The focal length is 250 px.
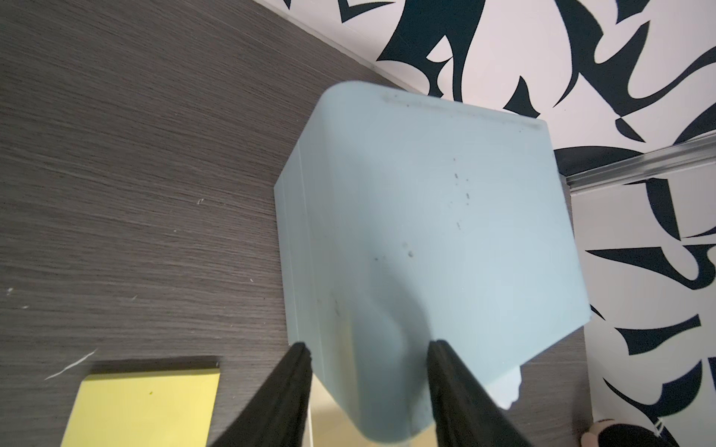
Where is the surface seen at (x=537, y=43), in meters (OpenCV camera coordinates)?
(0.225, -0.209, 0.323)

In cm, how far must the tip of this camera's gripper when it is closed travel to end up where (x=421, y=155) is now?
8.4

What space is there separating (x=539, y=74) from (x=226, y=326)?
1.601 feet

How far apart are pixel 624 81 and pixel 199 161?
0.56 m

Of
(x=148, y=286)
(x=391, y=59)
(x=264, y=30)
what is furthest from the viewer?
(x=391, y=59)

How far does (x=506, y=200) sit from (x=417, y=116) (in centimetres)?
7.0

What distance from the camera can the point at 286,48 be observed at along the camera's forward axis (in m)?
0.28

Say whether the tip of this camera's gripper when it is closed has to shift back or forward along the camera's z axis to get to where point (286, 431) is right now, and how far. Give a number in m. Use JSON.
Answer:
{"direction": "back", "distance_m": 0.025}

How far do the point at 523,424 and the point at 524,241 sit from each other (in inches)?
14.05

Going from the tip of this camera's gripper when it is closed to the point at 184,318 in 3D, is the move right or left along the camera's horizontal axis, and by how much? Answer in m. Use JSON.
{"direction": "left", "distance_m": 0.139}

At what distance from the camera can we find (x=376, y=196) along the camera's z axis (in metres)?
0.10

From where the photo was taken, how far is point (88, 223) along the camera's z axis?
178mm

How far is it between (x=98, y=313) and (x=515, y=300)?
0.27 meters

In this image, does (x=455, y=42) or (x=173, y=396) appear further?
(x=455, y=42)

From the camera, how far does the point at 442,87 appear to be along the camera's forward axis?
39.6 cm

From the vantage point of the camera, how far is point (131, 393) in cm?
16.5

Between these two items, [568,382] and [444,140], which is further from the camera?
[568,382]

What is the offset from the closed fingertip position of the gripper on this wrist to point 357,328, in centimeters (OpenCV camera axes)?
(-0.2, -1.3, -0.6)

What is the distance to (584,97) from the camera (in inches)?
15.45

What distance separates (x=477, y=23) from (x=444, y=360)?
36.8 cm

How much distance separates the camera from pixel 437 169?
119 mm

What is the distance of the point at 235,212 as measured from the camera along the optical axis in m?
0.23

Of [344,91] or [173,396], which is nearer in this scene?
[344,91]

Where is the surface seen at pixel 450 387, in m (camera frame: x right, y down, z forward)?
(0.025, 0.046, 0.072)

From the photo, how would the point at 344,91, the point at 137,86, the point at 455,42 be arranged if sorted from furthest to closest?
the point at 455,42
the point at 137,86
the point at 344,91

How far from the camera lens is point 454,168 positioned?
0.410 feet

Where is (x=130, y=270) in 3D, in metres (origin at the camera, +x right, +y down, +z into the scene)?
(-0.171, 0.038, 0.184)
